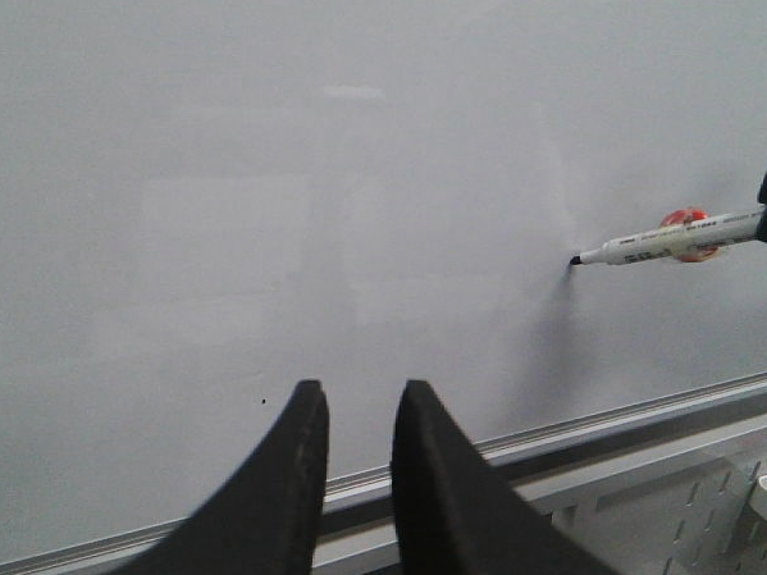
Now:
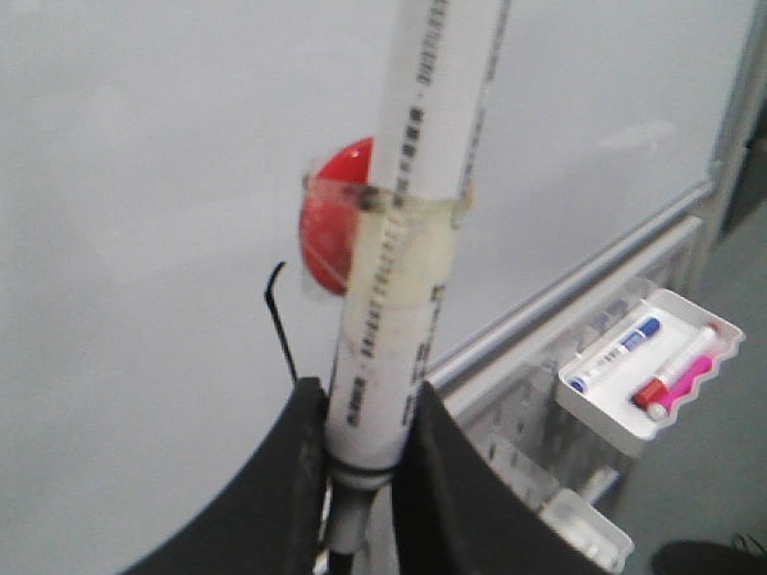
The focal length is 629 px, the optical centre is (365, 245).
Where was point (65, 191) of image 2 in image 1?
[485, 164]
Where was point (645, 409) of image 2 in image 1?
out of view
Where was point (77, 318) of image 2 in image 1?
[463, 248]
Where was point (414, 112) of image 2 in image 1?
out of view
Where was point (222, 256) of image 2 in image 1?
[545, 239]
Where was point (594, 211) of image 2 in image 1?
out of view
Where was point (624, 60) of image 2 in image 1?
out of view
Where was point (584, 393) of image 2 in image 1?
out of view
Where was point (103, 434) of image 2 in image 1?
[446, 338]
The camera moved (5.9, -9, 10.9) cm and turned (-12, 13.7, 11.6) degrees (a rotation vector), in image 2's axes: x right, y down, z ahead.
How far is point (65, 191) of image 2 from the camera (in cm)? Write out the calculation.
Match in image 1: (485, 164)
Lens distortion: small
Without the rotation = (485, 164) rotated by (12, -13.7, -11.6) degrees = (303, 18)
Parallax in x = 303 − 65 = 238 px
Pixels from centre = 303 − 365 = -62 px
Depth = (focal length × move right − pixels from centre × move ahead) / parallax = (629 × 5.9 − (-62) × 10.9) / 238 = (3711.1 − (-675.8)) / 238 = 4386.9 / 238 = 18.4 cm
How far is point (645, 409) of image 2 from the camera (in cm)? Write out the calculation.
Match in image 1: out of view, so can't triangulate
Depth by eye ≈ 52.6 cm
